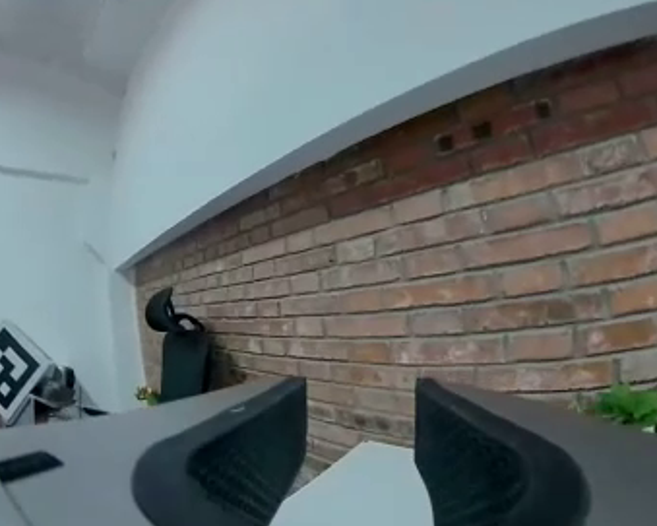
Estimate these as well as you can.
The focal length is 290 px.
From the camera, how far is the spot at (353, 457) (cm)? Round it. Around 61 centimetres.
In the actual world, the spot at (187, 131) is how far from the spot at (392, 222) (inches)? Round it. It's about 37 inches.
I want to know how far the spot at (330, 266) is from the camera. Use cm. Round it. Approximately 76 centimetres.
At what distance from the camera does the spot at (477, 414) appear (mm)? It's about 71 millimetres away.
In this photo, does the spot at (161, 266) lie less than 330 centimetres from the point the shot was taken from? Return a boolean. true
